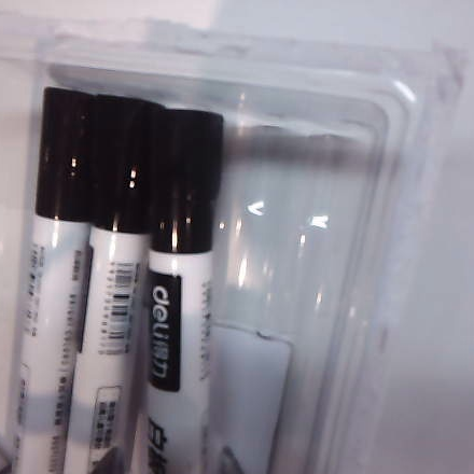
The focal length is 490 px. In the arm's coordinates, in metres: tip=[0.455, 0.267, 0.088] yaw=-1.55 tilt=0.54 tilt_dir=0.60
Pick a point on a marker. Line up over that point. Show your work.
Marker: at (186, 148)
Where the gripper would land: (195, 418)
Offset right in the picture ≈ -0.003 m
Offset up in the picture ≈ 0.059 m
Picture right, in the arm's axes = (cos(yaw), sin(yaw)) = (cos(-1.55), sin(-1.55)) = (0.021, -1.000)
Picture up, in the arm's axes = (-sin(yaw), cos(yaw)) = (1.000, 0.021)
Move = offset right · picture right + offset up · picture up = -0.003 · (0.021, -1.000) + 0.059 · (1.000, 0.021) = (0.059, 0.004) m
Goal = tip + move = (0.455, 0.267) + (0.059, 0.004) = (0.514, 0.271) m
Distance to move = √(0.059² + 0.004²) = 0.059 m
Lined up to begin with (within 0.02 m)? 0.059 ≥ 0.02, so no
